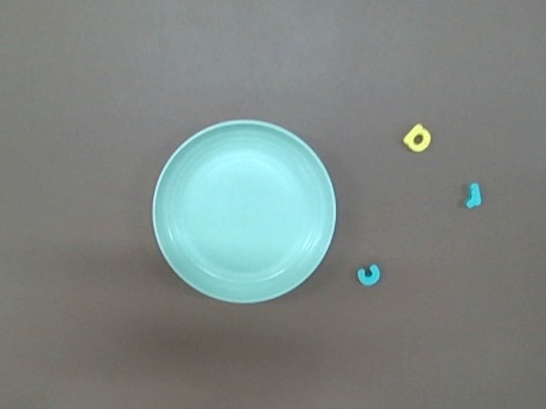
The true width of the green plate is 0.20 meters.
